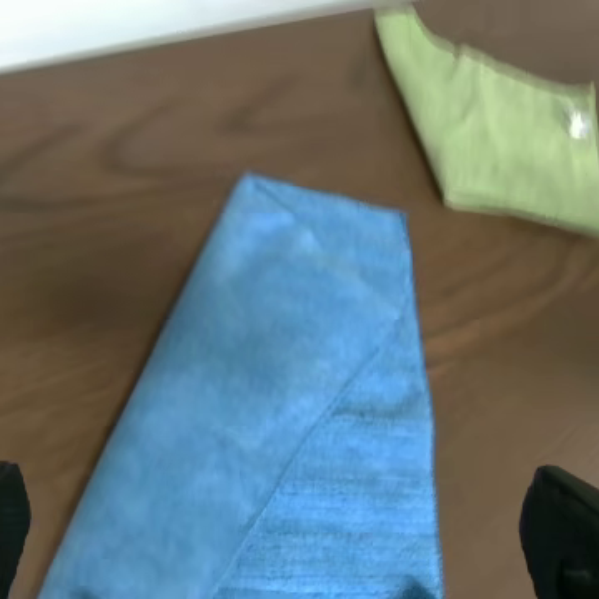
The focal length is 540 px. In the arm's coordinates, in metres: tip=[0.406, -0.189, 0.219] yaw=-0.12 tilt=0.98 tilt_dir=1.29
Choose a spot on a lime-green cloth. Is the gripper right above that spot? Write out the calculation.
Lime-green cloth: at (516, 157)
Where the gripper would land: (168, 558)
Offset right in the picture ≈ 0.261 m
Offset up in the picture ≈ 0.311 m
Picture right, in the arm's axes = (cos(yaw), sin(yaw)) = (cos(-0.12), sin(-0.12)) = (0.993, -0.120)
Picture up, in the arm's axes = (-sin(yaw), cos(yaw)) = (0.120, 0.993)
Move = offset right × picture right + offset up × picture up = 0.261 × (0.993, -0.120) + 0.311 × (0.120, 0.993) = (0.296, 0.278) m
Target = tip + move = (0.406, -0.189) + (0.296, 0.278) = (0.702, 0.089) m
Distance to move = √(0.296² + 0.278²) = 0.406 m
Lined up (within 0.02 m)? 0.406 ≥ 0.02, so no
